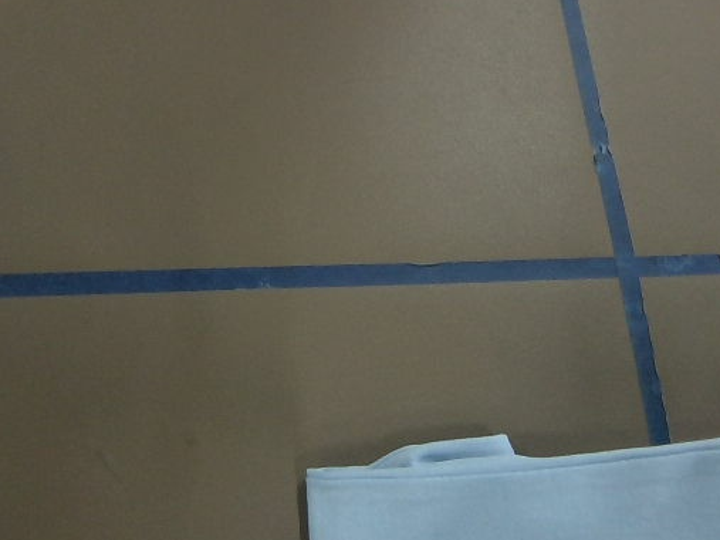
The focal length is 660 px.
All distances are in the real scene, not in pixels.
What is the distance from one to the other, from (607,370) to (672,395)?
0.030m

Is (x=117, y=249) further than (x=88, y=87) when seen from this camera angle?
No

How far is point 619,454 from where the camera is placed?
0.886ft

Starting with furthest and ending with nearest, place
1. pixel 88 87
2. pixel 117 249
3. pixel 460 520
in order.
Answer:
pixel 88 87, pixel 117 249, pixel 460 520

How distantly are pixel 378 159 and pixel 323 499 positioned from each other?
152 millimetres

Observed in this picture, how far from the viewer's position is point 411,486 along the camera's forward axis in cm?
25.7

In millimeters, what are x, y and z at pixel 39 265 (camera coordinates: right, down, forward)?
(-136, -2, 278)

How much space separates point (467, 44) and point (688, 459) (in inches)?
8.57

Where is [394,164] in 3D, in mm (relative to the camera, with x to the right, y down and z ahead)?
(16, -50, 309)

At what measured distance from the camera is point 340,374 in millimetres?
278

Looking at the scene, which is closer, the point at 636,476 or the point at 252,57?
the point at 636,476

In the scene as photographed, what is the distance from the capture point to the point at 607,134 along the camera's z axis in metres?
0.329

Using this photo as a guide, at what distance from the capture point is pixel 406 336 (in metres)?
0.286

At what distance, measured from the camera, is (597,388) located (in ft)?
0.944

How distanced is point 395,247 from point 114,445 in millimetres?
142

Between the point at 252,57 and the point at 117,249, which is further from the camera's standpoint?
the point at 252,57

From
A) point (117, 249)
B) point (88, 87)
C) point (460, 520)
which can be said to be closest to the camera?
point (460, 520)

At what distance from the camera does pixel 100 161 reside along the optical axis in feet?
0.969

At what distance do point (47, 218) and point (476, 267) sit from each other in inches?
7.47

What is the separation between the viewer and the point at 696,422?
28.8 centimetres

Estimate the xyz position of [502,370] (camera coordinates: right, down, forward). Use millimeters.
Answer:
(61, 43, 286)

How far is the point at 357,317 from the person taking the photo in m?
0.286

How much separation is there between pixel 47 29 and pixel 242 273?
155 millimetres
